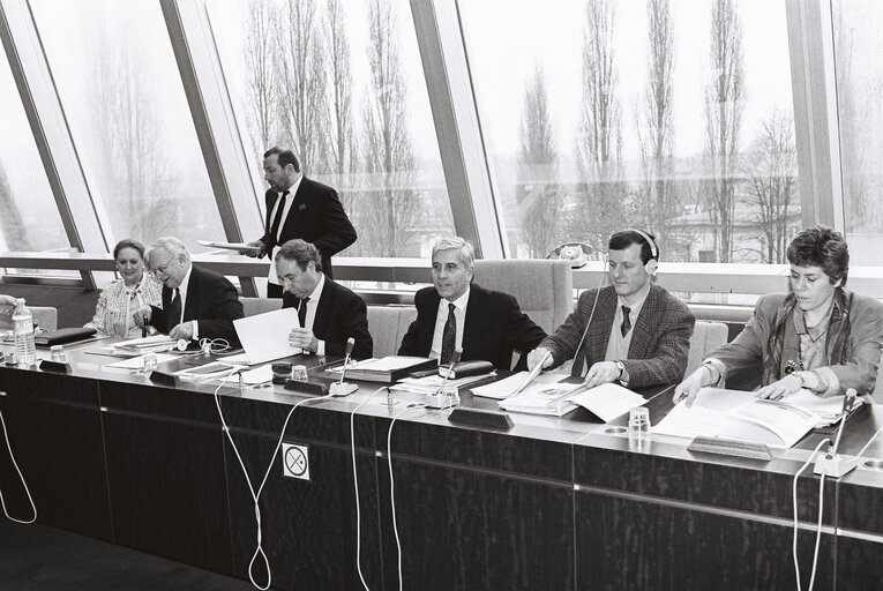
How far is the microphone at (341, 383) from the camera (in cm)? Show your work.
Edges: (353, 338), (332, 396)
Physical size across the line of sight ≈ 19.6 cm
Size in the image = √((353 − 332)² + (396 − 338)²) = 62 px
Focal length ≈ 890 px
Depth = focal length × physical size / size in the image = 890 × 19.6 / 62 = 281.4 cm
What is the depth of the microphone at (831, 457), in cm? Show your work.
Edges: (859, 397), (822, 478)
Physical size across the line of sight ≈ 18.7 cm
Size in the image = √((859 − 822)² + (478 − 397)²) = 89 px
Depth = focal length × physical size / size in the image = 890 × 18.7 / 89 = 187.0 cm
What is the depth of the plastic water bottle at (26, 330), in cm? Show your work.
Edges: (21, 299), (26, 368)
Physical size across the line of sight ≈ 27.9 cm
Size in the image = √((26 − 21)² + (368 − 299)²) = 69 px
Depth = focal length × physical size / size in the image = 890 × 27.9 / 69 = 359.9 cm
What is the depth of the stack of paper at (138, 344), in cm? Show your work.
Edges: (111, 349), (173, 341)
Physical size across the line of sight ≈ 27.1 cm
Size in the image = √((173 − 111)² + (349 − 341)²) = 63 px
Depth = focal length × physical size / size in the image = 890 × 27.1 / 63 = 382.8 cm
